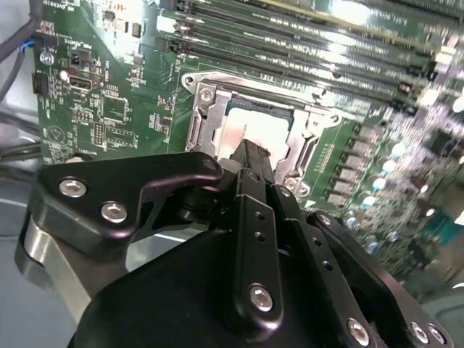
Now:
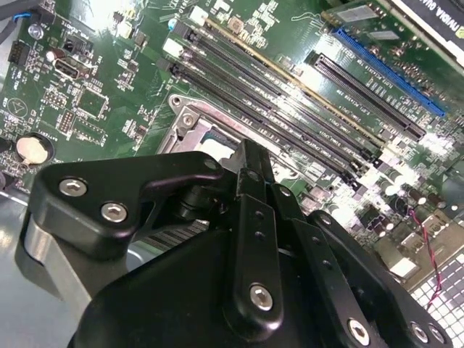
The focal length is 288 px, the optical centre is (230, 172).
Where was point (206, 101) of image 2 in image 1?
[219, 70]
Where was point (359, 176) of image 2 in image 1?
[414, 99]
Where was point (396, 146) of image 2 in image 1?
[453, 48]
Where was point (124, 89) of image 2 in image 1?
[138, 85]
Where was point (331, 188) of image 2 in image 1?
[384, 123]
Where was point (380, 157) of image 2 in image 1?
[435, 69]
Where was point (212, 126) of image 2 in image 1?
[232, 94]
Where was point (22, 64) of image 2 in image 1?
[46, 93]
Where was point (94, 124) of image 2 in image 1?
[123, 128]
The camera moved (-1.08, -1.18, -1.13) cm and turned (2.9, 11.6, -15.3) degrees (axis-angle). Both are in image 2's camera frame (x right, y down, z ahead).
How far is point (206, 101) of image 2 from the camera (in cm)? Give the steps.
Match in image 1: (219, 70)
Lens distortion: small
With the camera's turn undone = (219, 70) rotated by (-2.9, -11.6, 15.3) degrees = (187, 77)
Disparity in y = 77 - 101 = -24 px
Pixels from centre = 77 - 172 = -95 px
Depth = (focal length * move down - pixels from centre * move ahead) / disparity = (288 * (-1.18) - (-95) * (-1.13)) / (-24) = (-339.84 - 107.35) / (-24) = -447.19 / (-24) = 18.6 cm
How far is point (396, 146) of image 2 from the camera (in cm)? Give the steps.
Match in image 1: (453, 48)
Lens distortion: small
With the camera's turn undone = (453, 48) rotated by (-2.9, -11.6, 15.3) degrees = (388, 126)
Disparity in y = 126 - 146 = -20 px
Pixels from centre = 126 - 172 = -46 px
Depth = (focal length * move down - pixels from centre * move ahead) / disparity = (288 * (-1.18) - (-46) * (-1.13)) / (-20) = (-339.84 - 51.98) / (-20) = -391.82 / (-20) = 19.6 cm
